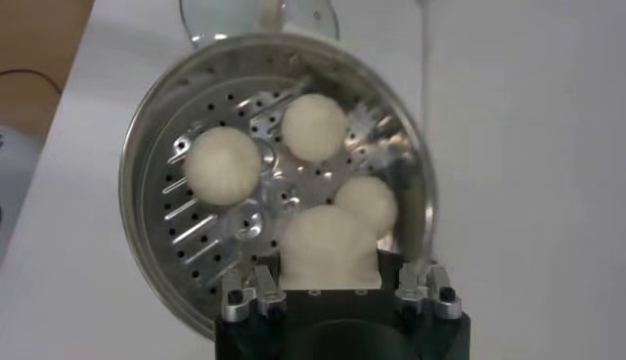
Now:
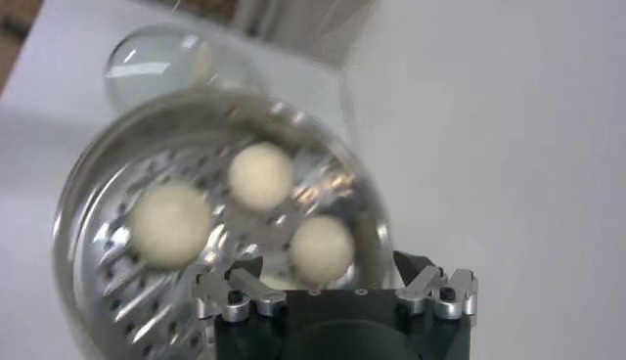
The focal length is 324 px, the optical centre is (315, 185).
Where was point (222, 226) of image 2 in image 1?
[272, 173]
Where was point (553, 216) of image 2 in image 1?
out of view
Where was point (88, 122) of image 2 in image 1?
[161, 48]
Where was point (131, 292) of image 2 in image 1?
[184, 224]
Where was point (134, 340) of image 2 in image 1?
[185, 264]
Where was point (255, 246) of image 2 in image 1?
[299, 200]
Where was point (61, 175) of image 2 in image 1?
[136, 99]
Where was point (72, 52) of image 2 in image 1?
out of view
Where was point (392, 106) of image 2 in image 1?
[477, 56]
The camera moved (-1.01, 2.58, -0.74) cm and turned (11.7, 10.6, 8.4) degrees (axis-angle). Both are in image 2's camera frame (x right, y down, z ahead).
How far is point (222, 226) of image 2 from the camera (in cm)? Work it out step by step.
Same point in image 1: (272, 173)
Lens distortion: small
With the camera's turn undone = (272, 173) rotated by (-11.7, -10.6, -8.4) degrees = (211, 252)
Shift in y = 252 - 226 = 26 px
Pixels from centre = 252 - 185 = 67 px
Depth = (focal length · move down - pixels from centre · move ahead) / shift = (324 · 2.58 - 67 · (-0.74)) / 26 = (835.92 - (-49.58)) / 26 = 885.5 / 26 = 34.1 cm
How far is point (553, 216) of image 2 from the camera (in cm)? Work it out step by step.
Same point in image 1: out of view, so can't triangulate
Depth ≈ 37.5 cm
